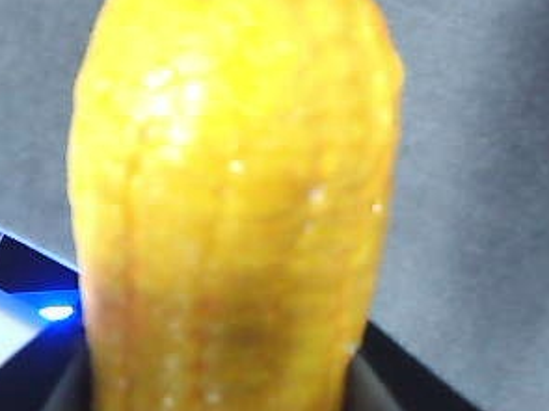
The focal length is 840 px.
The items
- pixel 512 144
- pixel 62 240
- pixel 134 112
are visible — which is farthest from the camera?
pixel 62 240

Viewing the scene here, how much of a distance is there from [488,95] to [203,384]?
0.700ft

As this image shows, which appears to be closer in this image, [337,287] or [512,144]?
[337,287]

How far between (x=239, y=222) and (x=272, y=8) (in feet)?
0.080

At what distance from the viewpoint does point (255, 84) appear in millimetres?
90

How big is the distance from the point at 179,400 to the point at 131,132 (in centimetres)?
3.3

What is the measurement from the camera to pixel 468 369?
11.52 inches

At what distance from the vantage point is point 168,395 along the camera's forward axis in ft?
0.334

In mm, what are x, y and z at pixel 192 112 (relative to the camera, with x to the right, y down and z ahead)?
(-9, -10, 90)

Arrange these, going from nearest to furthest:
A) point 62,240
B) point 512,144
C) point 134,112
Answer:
1. point 134,112
2. point 512,144
3. point 62,240

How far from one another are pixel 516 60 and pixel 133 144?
22.2 cm

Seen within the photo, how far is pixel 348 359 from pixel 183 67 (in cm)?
4.6

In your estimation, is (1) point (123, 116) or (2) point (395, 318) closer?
(1) point (123, 116)

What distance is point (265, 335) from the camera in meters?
0.100

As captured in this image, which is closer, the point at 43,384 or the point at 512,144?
the point at 43,384

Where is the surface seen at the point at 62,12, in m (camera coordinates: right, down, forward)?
(-0.081, -0.074, 0.311)

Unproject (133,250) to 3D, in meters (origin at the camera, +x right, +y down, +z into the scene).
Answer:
(-0.016, 0.005, 0.097)

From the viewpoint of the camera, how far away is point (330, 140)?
9.4cm

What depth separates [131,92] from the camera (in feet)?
0.303

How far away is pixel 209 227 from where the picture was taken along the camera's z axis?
9.4cm

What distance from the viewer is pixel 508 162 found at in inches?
11.37

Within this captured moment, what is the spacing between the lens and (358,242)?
10.2 cm
